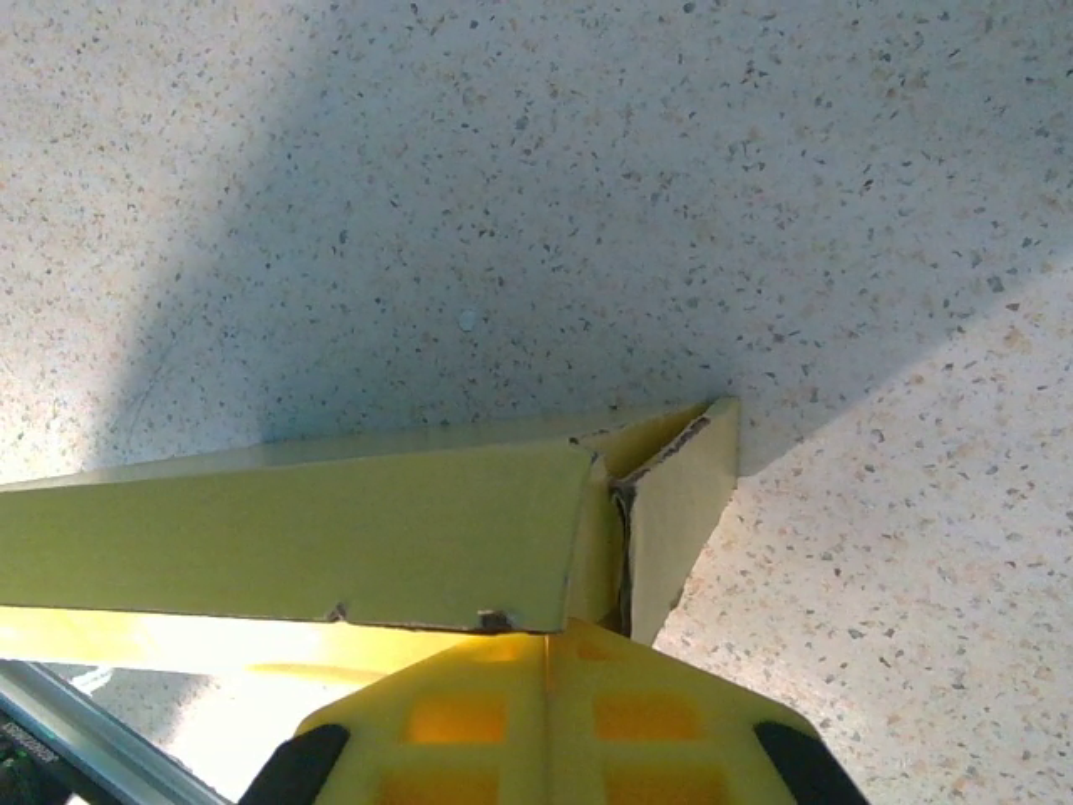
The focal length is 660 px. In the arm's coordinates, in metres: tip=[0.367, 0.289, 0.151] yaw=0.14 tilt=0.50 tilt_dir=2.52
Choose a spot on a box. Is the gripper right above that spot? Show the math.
Box: at (300, 529)
Going straight down, the gripper lands at: (700, 464)
Error right in the image ≈ -0.046 m
Error up in the image ≈ 0.012 m, after correcting for the viewing angle (in raw pixels, the point is below the landing spot)
Image right, in the arm's axes = (cos(yaw), sin(yaw)) = (cos(0.14), sin(0.14)) = (0.990, 0.140)
Image up, in the arm's axes = (-sin(yaw), cos(yaw)) = (-0.140, 0.990)
Move = error right × image right + error up × image up = -0.046 × (0.990, 0.140) + 0.012 × (-0.140, 0.990) = (-0.047, 0.005) m
New position = tip + move = (0.367, 0.289) + (-0.047, 0.005) = (0.320, 0.294) m
Length of the move = √((-0.047)² + 0.005²) = 0.047 m
Lined up (within 0.02 m)? 0.047 ≥ 0.02, so no
